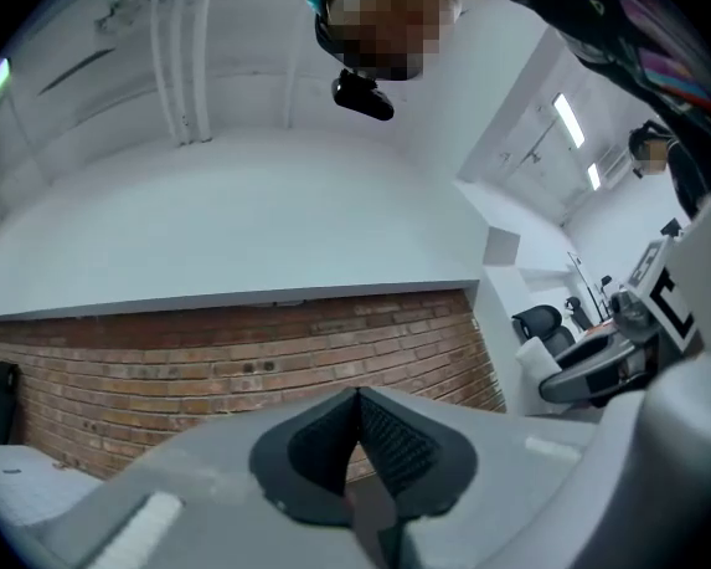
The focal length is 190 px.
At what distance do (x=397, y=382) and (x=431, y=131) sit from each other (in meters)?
1.752

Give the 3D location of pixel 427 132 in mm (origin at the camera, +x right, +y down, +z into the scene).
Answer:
(594, -1243, 1243)

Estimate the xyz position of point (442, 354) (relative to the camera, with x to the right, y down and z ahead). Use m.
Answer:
(0.396, 0.316, 0.777)

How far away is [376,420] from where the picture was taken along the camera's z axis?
0.081 meters

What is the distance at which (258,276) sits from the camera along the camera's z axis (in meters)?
0.588

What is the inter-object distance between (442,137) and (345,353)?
1.594m

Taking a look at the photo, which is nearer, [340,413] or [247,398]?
[340,413]

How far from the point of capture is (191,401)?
422 millimetres

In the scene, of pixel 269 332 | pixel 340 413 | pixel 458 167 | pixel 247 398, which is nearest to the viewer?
pixel 340 413

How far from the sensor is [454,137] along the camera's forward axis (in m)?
1.043

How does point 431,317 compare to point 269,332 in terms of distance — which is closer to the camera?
point 269,332

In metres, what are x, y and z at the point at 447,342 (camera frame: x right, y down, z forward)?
(0.437, 0.272, 0.818)

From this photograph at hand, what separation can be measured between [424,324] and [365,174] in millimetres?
1011

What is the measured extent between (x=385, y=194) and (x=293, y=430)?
121.3cm

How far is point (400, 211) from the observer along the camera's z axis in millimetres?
1030

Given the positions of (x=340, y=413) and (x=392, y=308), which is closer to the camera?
(x=340, y=413)

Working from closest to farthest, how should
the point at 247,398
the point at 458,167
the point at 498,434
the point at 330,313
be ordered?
the point at 498,434 → the point at 247,398 → the point at 330,313 → the point at 458,167

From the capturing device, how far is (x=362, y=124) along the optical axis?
1433 mm

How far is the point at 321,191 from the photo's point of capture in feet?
3.039

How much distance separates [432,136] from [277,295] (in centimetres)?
161.3

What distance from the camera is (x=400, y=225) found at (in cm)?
95.7

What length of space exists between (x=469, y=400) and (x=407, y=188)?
4.345 ft

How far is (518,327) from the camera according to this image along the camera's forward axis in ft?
2.430
